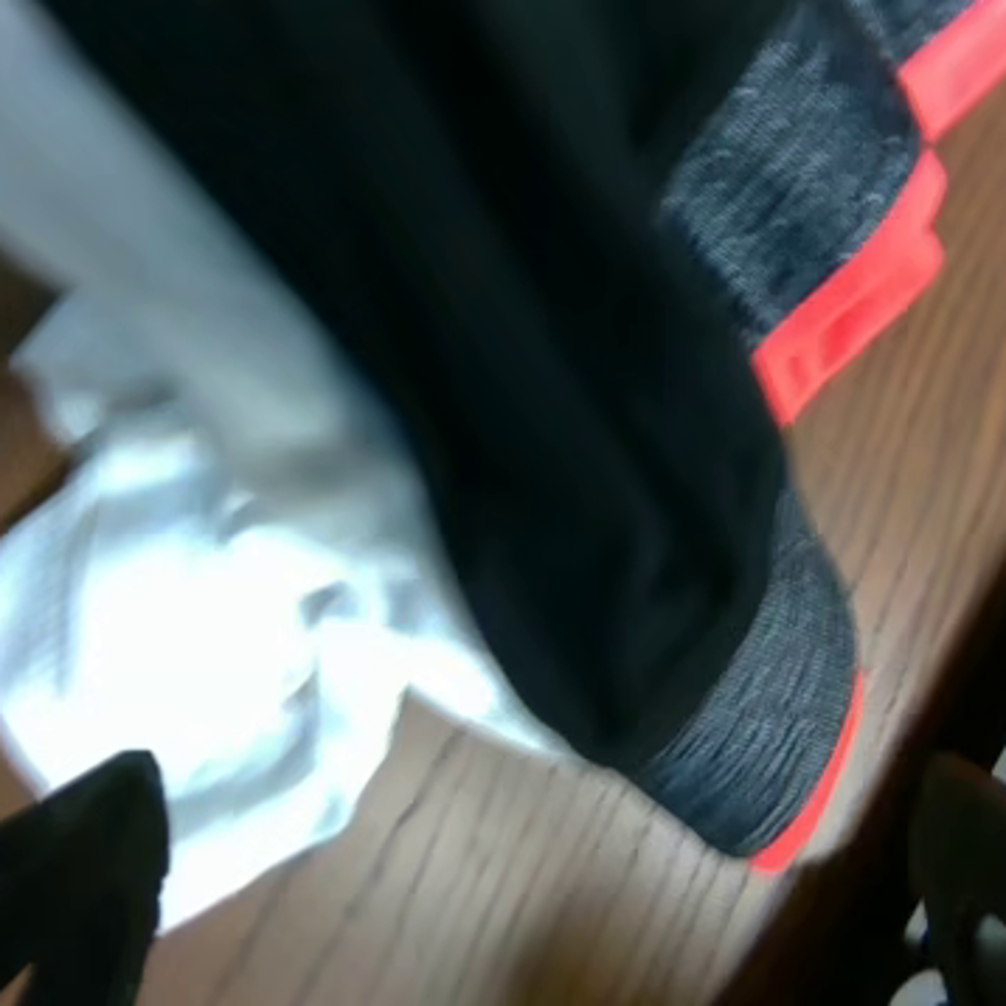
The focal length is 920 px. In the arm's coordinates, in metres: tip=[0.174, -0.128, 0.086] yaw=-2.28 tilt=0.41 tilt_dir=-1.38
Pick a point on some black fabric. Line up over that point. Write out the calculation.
Black fabric: pixel (369, 119)
Where the gripper would land: (440, 654)
Offset right in the picture ≈ -0.012 m
Offset up in the picture ≈ 0.083 m
Picture right, in the arm's axes = (cos(yaw), sin(yaw)) = (cos(-2.28), sin(-2.28)) = (-0.651, -0.759)
Picture up, in the arm's axes = (-sin(yaw), cos(yaw)) = (0.759, -0.651)
Move = offset right × picture right + offset up × picture up = -0.012 × (-0.651, -0.759) + 0.083 × (0.759, -0.651) = (0.071, -0.045) m
New position = tip + move = (0.174, -0.128) + (0.071, -0.045) = (0.245, -0.173) m
Length of the move = √(0.071² + (-0.045)²) = 0.084 m
Lined up to begin with (within 0.02 m)? 0.084 ≥ 0.02, so no
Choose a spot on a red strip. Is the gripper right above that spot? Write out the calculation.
Red strip: pixel (776, 855)
Where the gripper would land: (440, 654)
Offset right in the picture ≈ 0.062 m
Offset up in the picture ≈ -0.039 m
Picture right, in the arm's axes = (cos(yaw), sin(yaw)) = (cos(-2.28), sin(-2.28)) = (-0.651, -0.759)
Picture up, in the arm's axes = (-sin(yaw), cos(yaw)) = (0.759, -0.651)
Move = offset right × picture right + offset up × picture up = 0.062 × (-0.651, -0.759) + (-0.039) × (0.759, -0.651) = (-0.070, -0.022) m
New position = tip + move = (0.174, -0.128) + (-0.070, -0.022) = (0.104, -0.150) m
Length of the move = √((-0.070)² + (-0.022)²) = 0.073 m
Lined up (within 0.02 m)? 0.073 ≥ 0.02, so no
